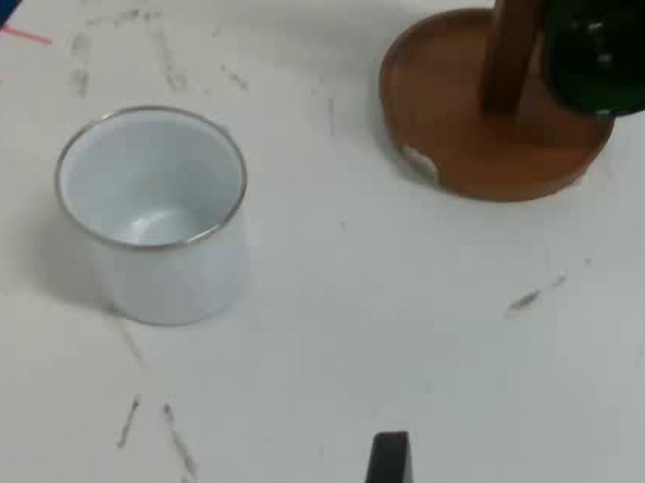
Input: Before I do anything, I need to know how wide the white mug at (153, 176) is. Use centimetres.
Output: Around 7.8cm across.
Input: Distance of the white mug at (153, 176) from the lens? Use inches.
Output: Approximately 19.1in.
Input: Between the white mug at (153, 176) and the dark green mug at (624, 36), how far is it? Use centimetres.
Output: About 26.8cm apart.
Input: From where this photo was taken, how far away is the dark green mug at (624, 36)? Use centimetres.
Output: Roughly 52.4cm from the viewpoint.
